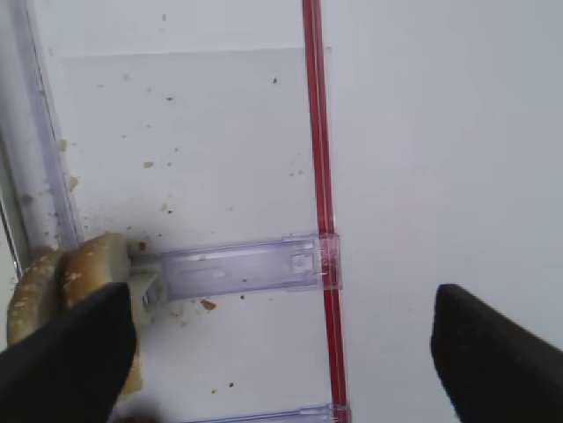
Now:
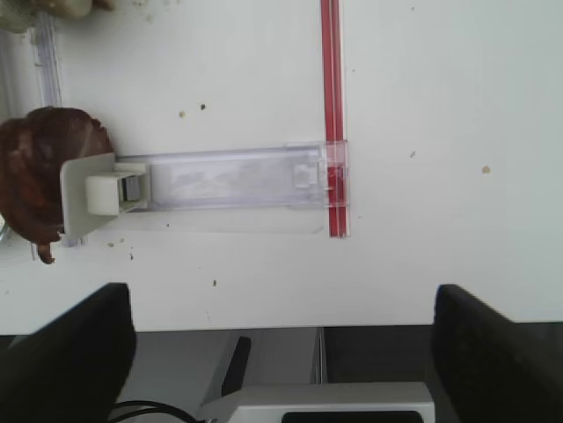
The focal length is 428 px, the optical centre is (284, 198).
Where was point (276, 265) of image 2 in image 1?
out of view
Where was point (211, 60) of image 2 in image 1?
[239, 352]
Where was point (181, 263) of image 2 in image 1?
out of view
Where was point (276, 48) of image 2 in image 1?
[292, 341]
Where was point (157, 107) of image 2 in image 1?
[195, 386]
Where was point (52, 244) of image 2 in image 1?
out of view
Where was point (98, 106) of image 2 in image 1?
[145, 389]
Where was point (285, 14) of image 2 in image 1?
[298, 318]
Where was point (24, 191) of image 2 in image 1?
out of view
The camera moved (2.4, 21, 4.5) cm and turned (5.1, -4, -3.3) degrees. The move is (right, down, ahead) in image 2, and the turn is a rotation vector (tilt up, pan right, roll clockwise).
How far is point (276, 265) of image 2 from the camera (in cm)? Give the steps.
In image 1: out of view, so can't triangulate
Depth ≈ 26.5 cm
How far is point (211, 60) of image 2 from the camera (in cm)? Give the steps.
In image 1: (239, 352)
Lens distortion: small
With the camera's turn undone = (239, 352) rotated by (-5.1, 4, 3.3) degrees = (258, 393)
Parallax in y = 393 - 60 = 333 px
Pixels from centre = 393 - 198 = 195 px
Depth = (focal length * move down - pixels from centre * move ahead) / parallax = (428 * 21 - 195 * 4.5) / 333 = (8988 - 877.5) / 333 = 8110.5 / 333 = 24.4 cm
